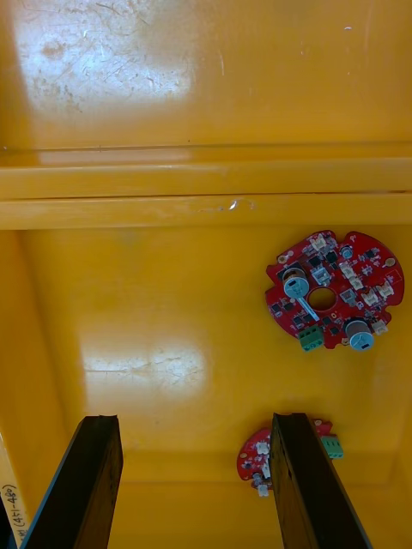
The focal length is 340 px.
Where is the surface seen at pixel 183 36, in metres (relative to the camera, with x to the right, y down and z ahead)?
(-0.008, -0.132, 0.191)

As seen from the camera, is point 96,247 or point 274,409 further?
point 274,409

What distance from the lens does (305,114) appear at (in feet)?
0.669

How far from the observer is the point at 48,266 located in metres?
0.247

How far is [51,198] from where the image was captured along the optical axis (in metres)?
0.165

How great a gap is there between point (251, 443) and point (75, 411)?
0.512 ft

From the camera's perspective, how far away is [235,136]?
0.689 feet

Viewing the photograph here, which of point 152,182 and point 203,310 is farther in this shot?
point 203,310

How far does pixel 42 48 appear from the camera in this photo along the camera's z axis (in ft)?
0.644

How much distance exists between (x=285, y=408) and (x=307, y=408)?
0.019 metres

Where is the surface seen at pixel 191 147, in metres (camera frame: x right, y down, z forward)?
(-0.004, -0.075, 0.212)

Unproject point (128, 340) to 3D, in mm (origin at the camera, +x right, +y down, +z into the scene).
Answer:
(-55, 59, 268)

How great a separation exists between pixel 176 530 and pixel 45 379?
177 mm

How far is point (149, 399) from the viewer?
288 millimetres

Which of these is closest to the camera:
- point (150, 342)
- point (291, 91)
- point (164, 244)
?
point (291, 91)

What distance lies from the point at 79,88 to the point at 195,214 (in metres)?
0.116

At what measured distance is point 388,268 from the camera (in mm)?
222

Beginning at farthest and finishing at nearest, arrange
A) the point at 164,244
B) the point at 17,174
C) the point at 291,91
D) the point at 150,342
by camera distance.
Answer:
the point at 150,342 > the point at 164,244 > the point at 291,91 > the point at 17,174

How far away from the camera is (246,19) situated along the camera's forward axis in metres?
0.187

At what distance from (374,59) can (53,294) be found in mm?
262

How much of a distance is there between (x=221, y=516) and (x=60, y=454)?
0.510ft

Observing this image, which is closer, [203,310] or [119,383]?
[203,310]

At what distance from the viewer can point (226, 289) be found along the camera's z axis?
0.247 m
